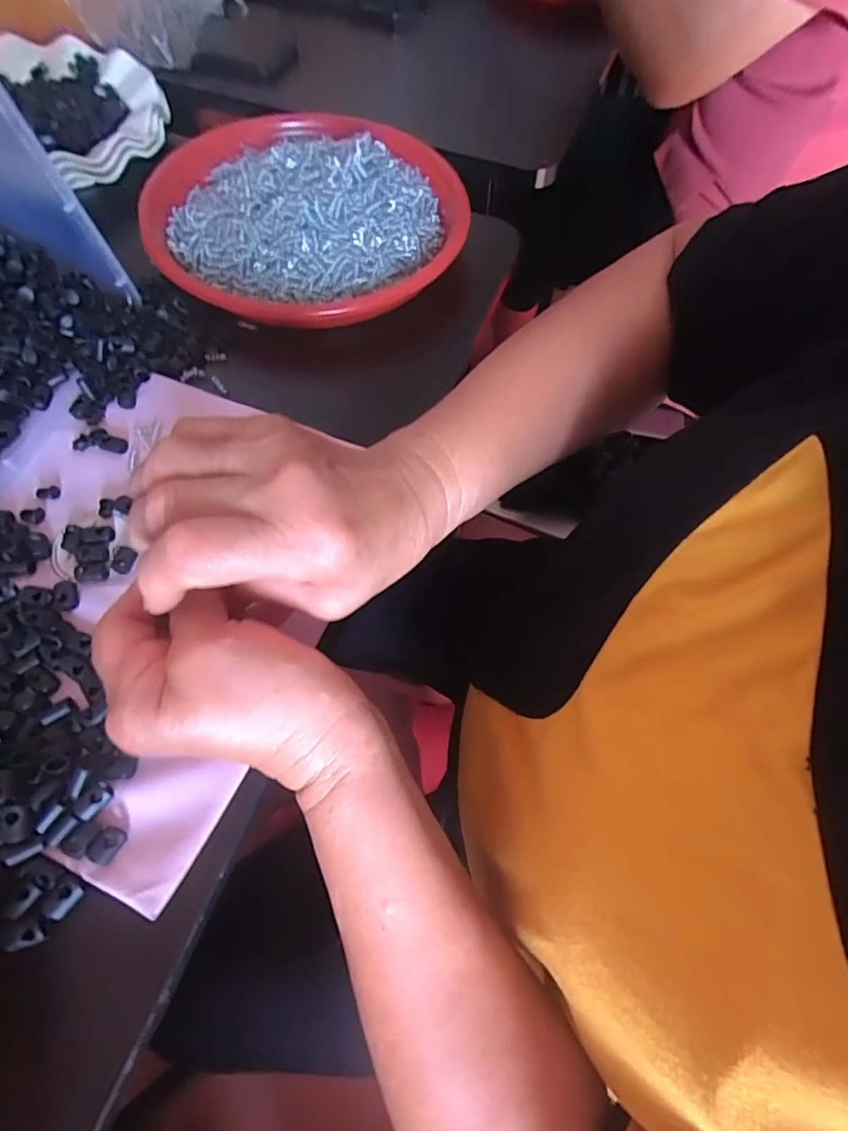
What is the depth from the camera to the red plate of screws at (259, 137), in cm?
39.9
